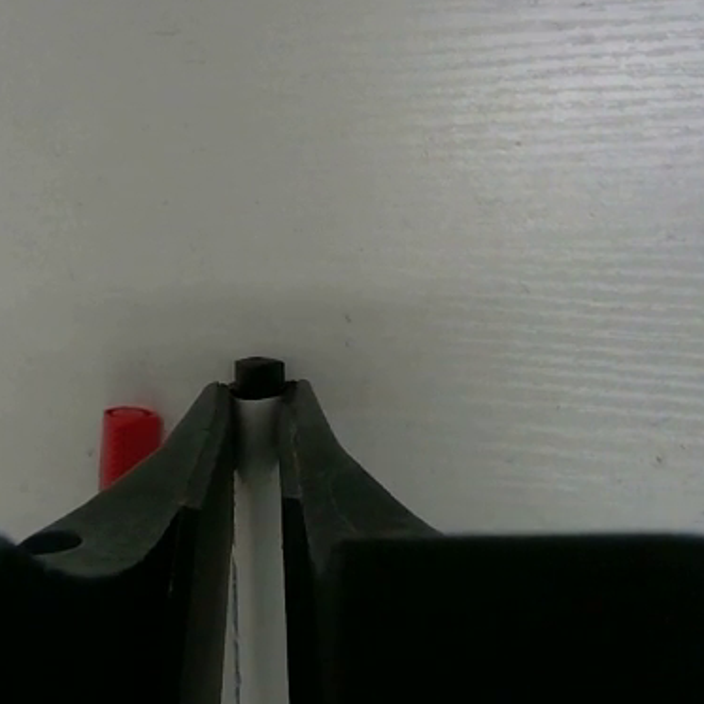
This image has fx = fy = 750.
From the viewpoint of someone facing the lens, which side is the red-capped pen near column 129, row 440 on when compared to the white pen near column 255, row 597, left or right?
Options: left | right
right
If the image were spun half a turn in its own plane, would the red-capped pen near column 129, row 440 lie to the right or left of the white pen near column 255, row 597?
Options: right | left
right
